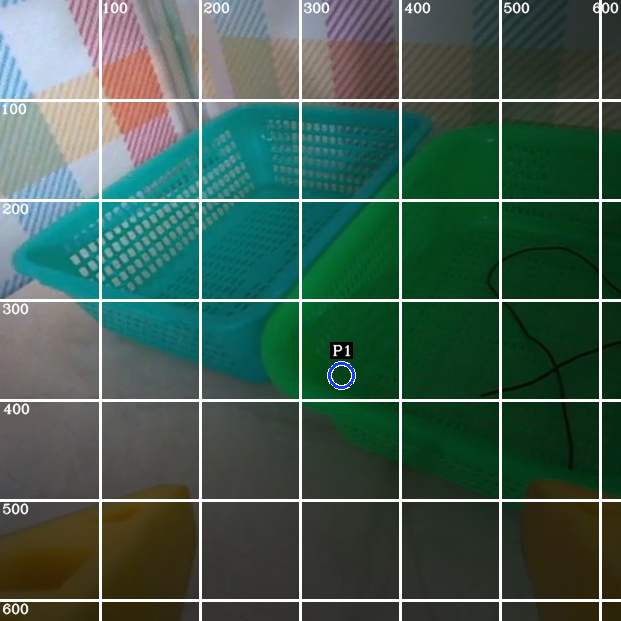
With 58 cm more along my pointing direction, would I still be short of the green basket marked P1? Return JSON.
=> {"result": false}
